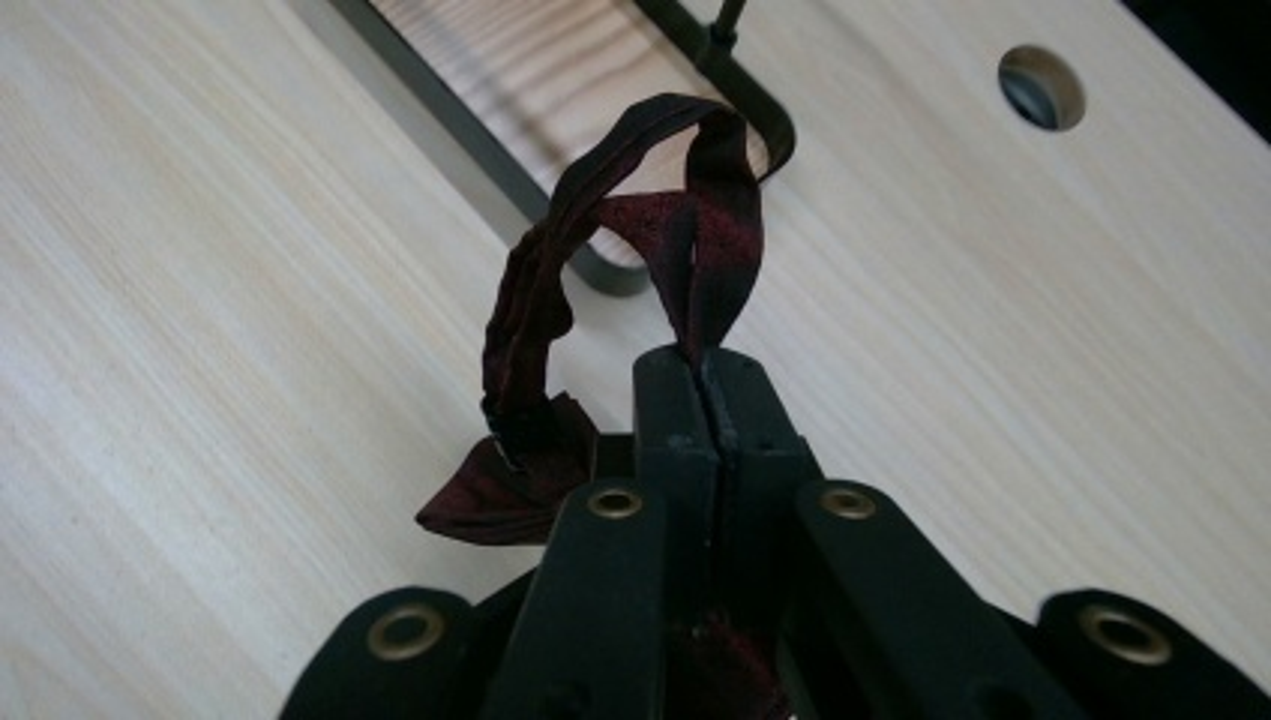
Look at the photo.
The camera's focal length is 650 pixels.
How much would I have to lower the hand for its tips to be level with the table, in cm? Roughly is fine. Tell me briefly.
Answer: I'd estimate 13 centimetres.
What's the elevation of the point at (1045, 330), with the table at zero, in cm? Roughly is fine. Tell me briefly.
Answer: Its height is 0 centimetres.
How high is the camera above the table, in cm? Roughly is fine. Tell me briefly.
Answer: The camera is at 23 centimetres.
